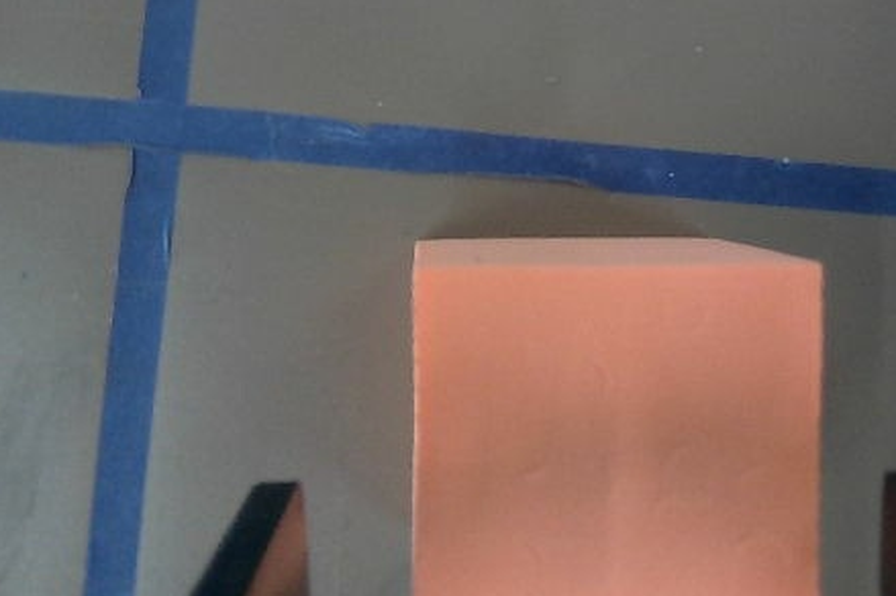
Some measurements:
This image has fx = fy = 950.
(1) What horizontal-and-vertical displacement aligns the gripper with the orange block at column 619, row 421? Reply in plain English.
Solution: Move 0.3cm right and 2.2cm up.
